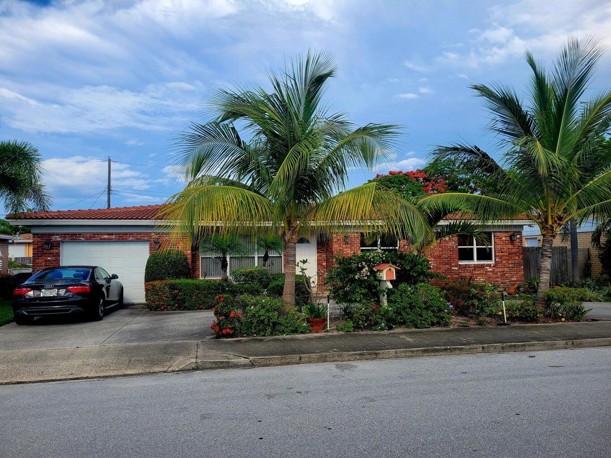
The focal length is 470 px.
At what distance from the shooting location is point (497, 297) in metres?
11.4

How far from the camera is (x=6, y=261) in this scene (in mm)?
28969

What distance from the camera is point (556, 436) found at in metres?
4.26

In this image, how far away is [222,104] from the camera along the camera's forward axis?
31.0 ft

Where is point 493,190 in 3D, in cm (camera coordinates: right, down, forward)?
(450, -92, 1129)

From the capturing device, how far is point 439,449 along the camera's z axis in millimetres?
4004

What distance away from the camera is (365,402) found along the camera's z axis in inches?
211

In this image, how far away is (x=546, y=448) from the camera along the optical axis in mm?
4004

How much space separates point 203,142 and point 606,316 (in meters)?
10.9

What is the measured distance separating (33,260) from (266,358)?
11234 mm

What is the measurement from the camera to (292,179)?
29.8ft

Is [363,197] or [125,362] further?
[363,197]

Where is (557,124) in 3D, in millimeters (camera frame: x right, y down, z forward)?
(5599, -2336, 10469)

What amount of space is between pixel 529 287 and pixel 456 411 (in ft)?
50.0

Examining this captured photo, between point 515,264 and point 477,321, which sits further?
point 515,264

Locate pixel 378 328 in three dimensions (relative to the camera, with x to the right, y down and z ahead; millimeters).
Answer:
(1489, 2045, 9656)

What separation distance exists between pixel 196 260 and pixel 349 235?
18.8 ft

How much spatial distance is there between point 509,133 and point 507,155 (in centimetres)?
75

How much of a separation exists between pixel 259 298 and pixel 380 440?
5621 mm

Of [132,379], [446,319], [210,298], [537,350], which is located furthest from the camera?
[210,298]

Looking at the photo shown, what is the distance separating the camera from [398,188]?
25578 millimetres

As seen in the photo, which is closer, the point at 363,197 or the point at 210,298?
the point at 363,197

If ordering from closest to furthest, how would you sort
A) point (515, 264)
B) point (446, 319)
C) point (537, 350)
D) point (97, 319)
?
point (537, 350), point (446, 319), point (97, 319), point (515, 264)
